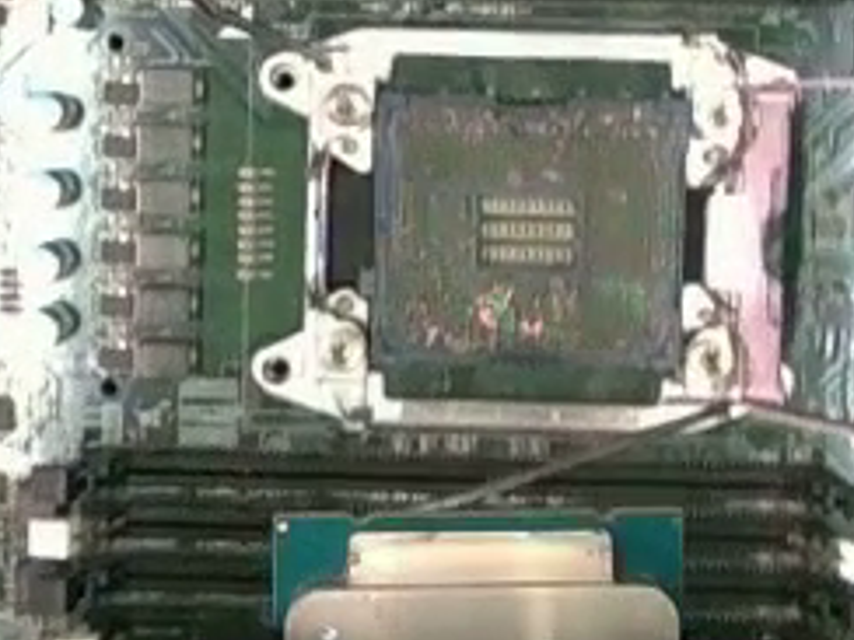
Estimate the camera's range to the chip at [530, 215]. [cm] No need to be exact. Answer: Around 26 cm
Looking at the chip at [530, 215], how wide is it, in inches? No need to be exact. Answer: Around 2 in
